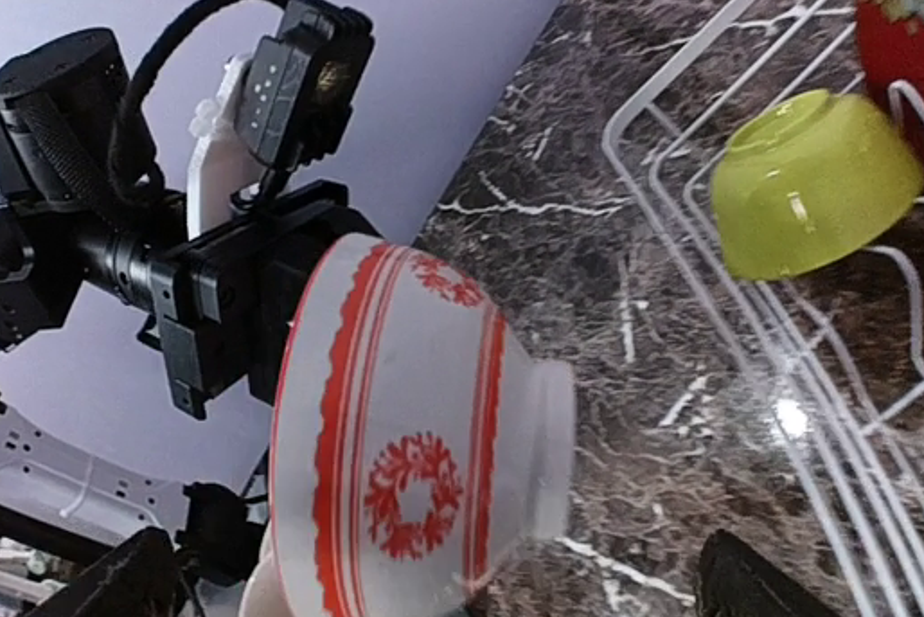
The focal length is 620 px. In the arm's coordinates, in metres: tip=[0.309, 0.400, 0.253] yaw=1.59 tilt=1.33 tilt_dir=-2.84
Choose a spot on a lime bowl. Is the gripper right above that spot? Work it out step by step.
Lime bowl: pixel (817, 177)
Going straight down, the gripper lands at: (842, 614)
Offset right in the image ≈ 0.078 m, after correcting for the viewing angle (in raw pixels, the point is left of the landing spot)
Offset up in the image ≈ 0.148 m
Image right, in the arm's axes = (cos(yaw), sin(yaw)) = (cos(1.59), sin(1.59)) = (-0.019, 1.000)
Image up, in the arm's axes = (-sin(yaw), cos(yaw)) = (-1.000, -0.019)
Move = offset right * image right + offset up * image up = 0.078 * (-0.019, 1.000) + 0.148 * (-1.000, -0.019) = (-0.149, 0.075) m
Target = tip + move = (0.309, 0.400) + (-0.149, 0.075) = (0.160, 0.475) m
Length of the move = sqrt((-0.149)^2 + 0.075^2) = 0.167 m
Lined up (within 0.02 m)? 0.167 >= 0.02, so no
